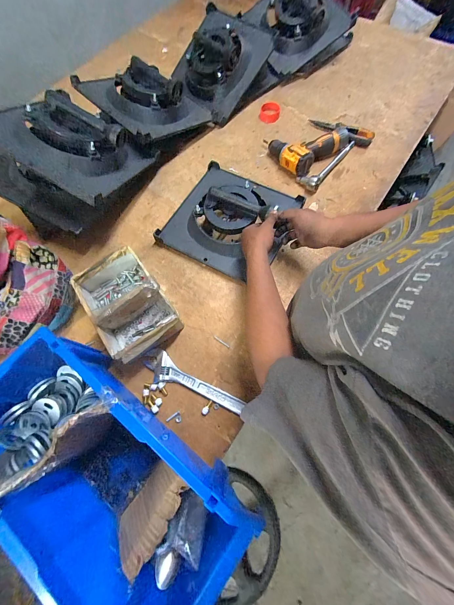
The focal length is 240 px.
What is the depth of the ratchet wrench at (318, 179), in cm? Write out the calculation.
Edge pixels: (296, 182), (354, 145)
Real size across the view ~ 20.3 cm
Apparent size = sqrt((354 - 296)**2 + (182 - 145)**2) = 69 px
Depth = focal length * real size / apparent size = 240 * 20.3 / 69 = 70.6 cm
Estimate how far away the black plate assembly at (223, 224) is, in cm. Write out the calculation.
Edge pixels: (155, 240), (304, 199)
Real size across the view ~ 39.7 cm
Apparent size = sqrt((304 - 155)**2 + (240 - 199)**2) = 155 px
Depth = focal length * real size / apparent size = 240 * 39.7 / 155 = 61.5 cm
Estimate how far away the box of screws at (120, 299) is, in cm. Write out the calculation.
Edge pixels: (98, 261), (152, 349)
Real size across the view ~ 23.0 cm
Apparent size = sqrt((152 - 98)**2 + (349 - 261)**2) = 103 px
Depth = focal length * real size / apparent size = 240 * 23.0 / 103 = 53.6 cm
